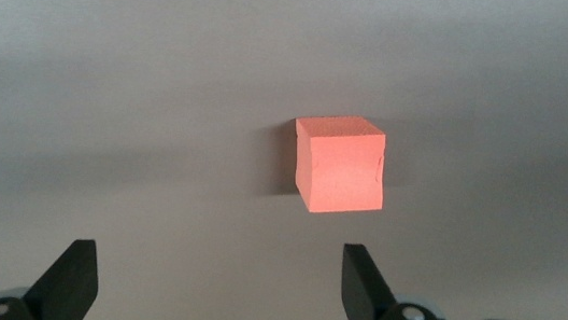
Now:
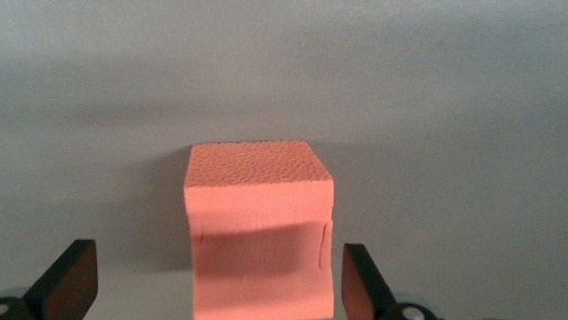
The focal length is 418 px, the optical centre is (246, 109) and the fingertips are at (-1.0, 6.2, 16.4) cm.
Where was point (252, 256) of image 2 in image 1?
[341, 175]
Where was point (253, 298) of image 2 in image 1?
[342, 197]
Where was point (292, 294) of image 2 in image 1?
[361, 195]
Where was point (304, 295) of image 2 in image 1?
[368, 196]
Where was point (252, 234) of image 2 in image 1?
[342, 163]
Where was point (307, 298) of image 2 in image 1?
[369, 198]
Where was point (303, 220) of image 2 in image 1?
[368, 156]
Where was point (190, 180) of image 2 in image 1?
[310, 135]
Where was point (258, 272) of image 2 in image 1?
[345, 183]
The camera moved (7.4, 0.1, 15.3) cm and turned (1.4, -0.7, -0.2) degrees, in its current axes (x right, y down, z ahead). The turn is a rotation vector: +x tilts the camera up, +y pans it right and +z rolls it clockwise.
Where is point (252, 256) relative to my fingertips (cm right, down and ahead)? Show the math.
Same point in image 1: (341, 175)
Lens distortion: small
Corrected for the turn = (341, 175) rotated by (-1.4, 0.7, 0.2) degrees = (347, 186)
Parallax in x = 347 - 252 = 95 px
Pixels from centre = 347 - 246 = 101 px
Depth = (focal length · move right - pixels from centre · move ahead) / parallax = (418 · 7.4 - 101 · 15.3) / 95 = (3093.2 - 1545.3) / 95 = 1547.9 / 95 = 16.3 cm
Right of the camera = (x - centre x) · depth / focal length = (252 - 246) · 16.3 / 418 = 0.2 cm
Down from the camera = (y - centre y) · depth / focal length = (256 - 109) · 16.3 / 418 = 5.7 cm
Offset = (right, down, depth) - fingertips = (0.2, 5.7, 16.3) - (-1.0, 6.2, 16.4) = (1.2, -0.5, -0.1) cm
Between the fingers? yes
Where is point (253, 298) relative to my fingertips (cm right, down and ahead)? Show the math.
Same point in image 1: (342, 197)
Lens distortion: small
Corrected for the turn = (342, 197) rotated by (-1.4, 0.7, 0.2) degrees = (348, 208)
Parallax in x = 348 - 253 = 95 px
Pixels from centre = 348 - 246 = 102 px
Depth = (focal length · move right - pixels from centre · move ahead) / parallax = (418 · 7.4 - 102 · 15.3) / 95 = (3093.2 - 1560.6) / 95 = 1532.6 / 95 = 16.1 cm
Right of the camera = (x - centre x) · depth / focal length = (253 - 246) · 16.1 / 418 = 0.3 cm
Down from the camera = (y - centre y) · depth / focal length = (298 - 109) · 16.1 / 418 = 7.3 cm
Offset = (right, down, depth) - fingertips = (0.3, 7.3, 16.1) - (-1.0, 6.2, 16.4) = (1.3, 1.1, -0.3) cm
Between the fingers? maybe
